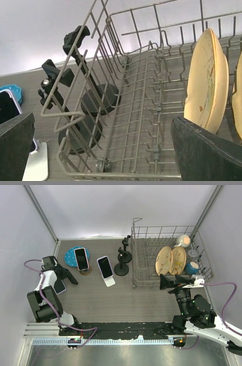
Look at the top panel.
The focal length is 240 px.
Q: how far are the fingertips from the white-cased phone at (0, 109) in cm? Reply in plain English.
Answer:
Roughly 41.6 cm.
